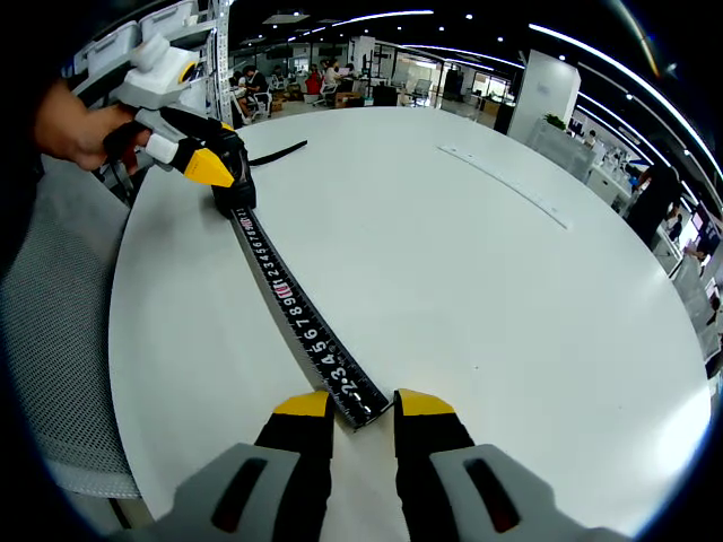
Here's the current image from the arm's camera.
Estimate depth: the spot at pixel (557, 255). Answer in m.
0.232 m
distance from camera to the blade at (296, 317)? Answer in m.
0.145 m
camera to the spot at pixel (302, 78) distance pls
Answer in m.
3.762 m
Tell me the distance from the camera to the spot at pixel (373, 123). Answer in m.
0.517 m
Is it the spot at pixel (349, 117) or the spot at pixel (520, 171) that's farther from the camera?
the spot at pixel (349, 117)
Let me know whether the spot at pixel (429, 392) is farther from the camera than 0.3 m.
no
